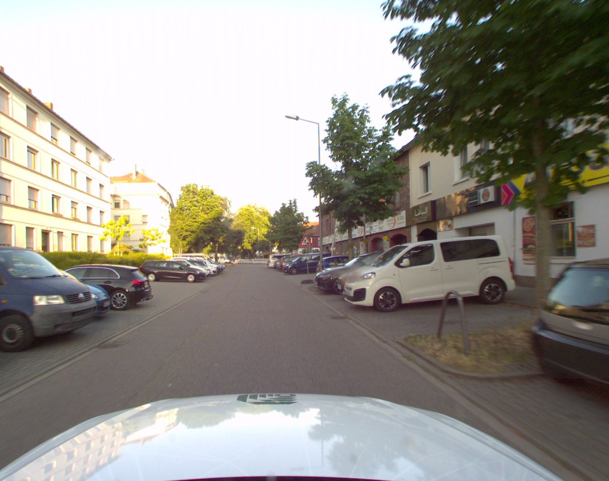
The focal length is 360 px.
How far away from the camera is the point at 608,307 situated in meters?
3.60

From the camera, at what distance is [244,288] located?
18.3 metres

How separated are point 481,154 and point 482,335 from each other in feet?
9.74

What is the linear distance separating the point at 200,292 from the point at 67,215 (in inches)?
848

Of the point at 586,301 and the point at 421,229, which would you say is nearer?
the point at 586,301

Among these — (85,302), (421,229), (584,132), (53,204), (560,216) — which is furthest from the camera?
(53,204)

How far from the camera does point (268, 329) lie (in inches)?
299

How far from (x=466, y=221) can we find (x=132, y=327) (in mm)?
14611

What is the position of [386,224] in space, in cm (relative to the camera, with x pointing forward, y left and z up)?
(2702, -571, 109)

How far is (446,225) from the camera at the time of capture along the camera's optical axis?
1887 cm

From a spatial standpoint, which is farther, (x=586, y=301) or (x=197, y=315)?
(x=197, y=315)

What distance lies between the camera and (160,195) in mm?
66649

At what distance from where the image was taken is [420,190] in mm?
21755

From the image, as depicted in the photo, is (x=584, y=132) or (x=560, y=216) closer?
(x=584, y=132)

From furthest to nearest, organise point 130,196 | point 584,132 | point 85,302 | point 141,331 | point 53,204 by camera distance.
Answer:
point 130,196, point 53,204, point 141,331, point 85,302, point 584,132

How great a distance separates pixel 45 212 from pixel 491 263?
30.7 meters

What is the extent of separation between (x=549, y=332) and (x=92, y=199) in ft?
135

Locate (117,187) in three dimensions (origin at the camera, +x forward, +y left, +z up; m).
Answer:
(65.95, 35.99, 10.13)

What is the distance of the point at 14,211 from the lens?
23053 millimetres

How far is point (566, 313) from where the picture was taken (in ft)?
13.1

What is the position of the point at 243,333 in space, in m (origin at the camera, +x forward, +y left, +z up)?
(7.14, 1.27, -1.85)

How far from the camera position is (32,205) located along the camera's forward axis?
85.2 feet

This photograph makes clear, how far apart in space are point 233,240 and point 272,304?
175ft
